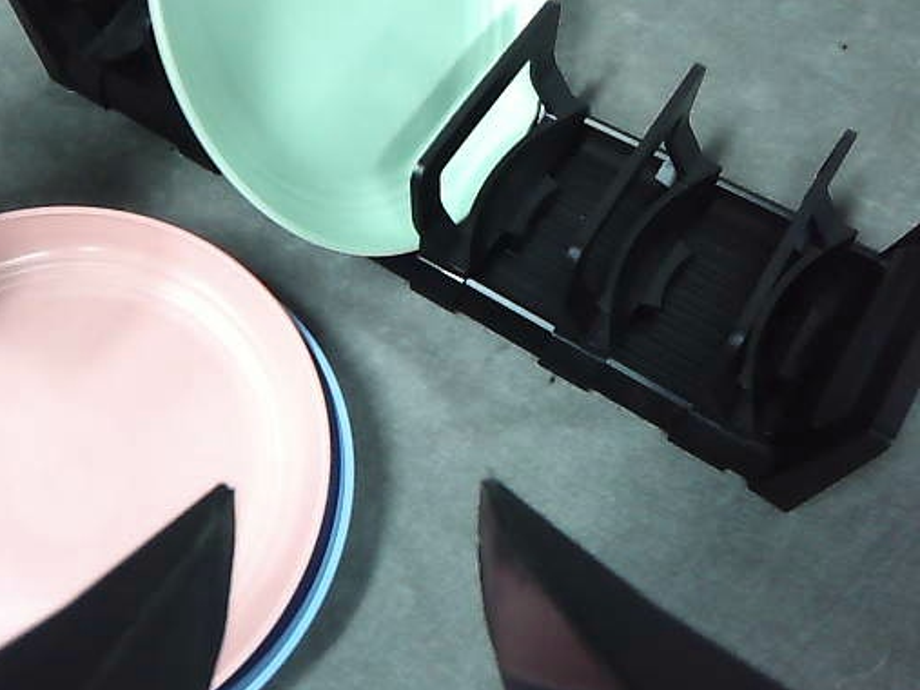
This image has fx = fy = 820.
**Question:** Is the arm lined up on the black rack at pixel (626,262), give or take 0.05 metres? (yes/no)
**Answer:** No

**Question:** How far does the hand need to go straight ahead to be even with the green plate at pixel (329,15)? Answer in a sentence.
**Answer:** The approach depth from the fingertips to the green plate at pixel (329,15) is about 25 centimetres.

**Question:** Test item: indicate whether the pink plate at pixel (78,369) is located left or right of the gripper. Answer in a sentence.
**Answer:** In this image, the pink plate at pixel (78,369) sits on the gripper's left.

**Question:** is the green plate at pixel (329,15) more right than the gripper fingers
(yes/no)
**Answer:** No

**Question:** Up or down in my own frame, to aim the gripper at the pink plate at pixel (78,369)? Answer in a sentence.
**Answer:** In the gripper's frame, the vertical direction toward the pink plate at pixel (78,369) is down.

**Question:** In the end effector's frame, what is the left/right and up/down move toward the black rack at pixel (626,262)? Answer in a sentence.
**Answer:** The alignment correction needed for the black rack at pixel (626,262) in gripper coordinates is 11 centimetres right and 3 centimetres down.

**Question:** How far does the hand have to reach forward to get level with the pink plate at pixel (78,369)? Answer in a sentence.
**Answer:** The approach-axis offset between the TCP and the pink plate at pixel (78,369) is 21 centimetres.

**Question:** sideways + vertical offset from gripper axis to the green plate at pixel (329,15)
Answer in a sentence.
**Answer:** The alignment correction needed for the green plate at pixel (329,15) in the tool frame is 1 centimetre left and 6 centimetres up.

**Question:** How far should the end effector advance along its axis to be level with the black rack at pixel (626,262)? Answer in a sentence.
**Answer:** For the fingertips to be even with the black rack at pixel (626,262), the arm must advance 21 centimetres.

